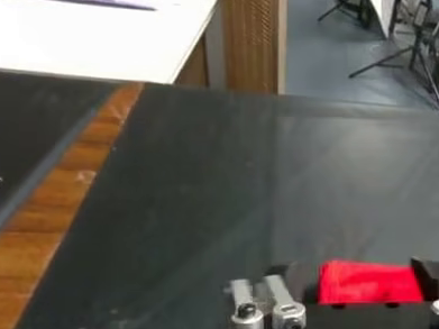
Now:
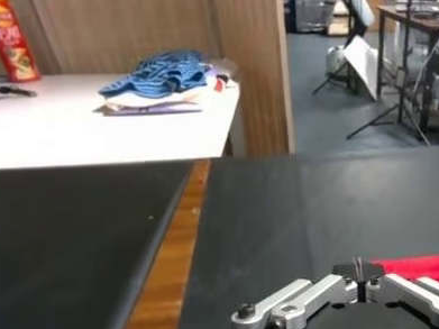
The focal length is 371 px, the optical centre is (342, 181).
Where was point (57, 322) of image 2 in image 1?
out of view
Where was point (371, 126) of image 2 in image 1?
[377, 67]
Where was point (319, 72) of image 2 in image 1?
out of view
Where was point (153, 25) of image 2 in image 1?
out of view
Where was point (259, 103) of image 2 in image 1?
[247, 16]
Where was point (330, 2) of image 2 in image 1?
out of view
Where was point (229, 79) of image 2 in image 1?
out of view
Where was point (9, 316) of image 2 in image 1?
out of view
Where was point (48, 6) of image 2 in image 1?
out of view
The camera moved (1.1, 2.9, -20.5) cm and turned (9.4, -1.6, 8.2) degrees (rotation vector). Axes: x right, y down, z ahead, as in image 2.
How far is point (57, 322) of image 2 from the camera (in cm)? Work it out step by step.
In image 1: out of view, so can't triangulate
Depth by eye ≈ 33.6 cm
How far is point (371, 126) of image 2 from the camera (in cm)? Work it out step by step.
In image 1: (377, 67)
Lens distortion: small
Without the rotation = (377, 67) rotated by (-9.4, 1.6, -8.2) degrees = (374, 126)
Shift in x = 374 − 371 = 3 px, too small to triangulate
Depth by eye ≈ 271.2 cm
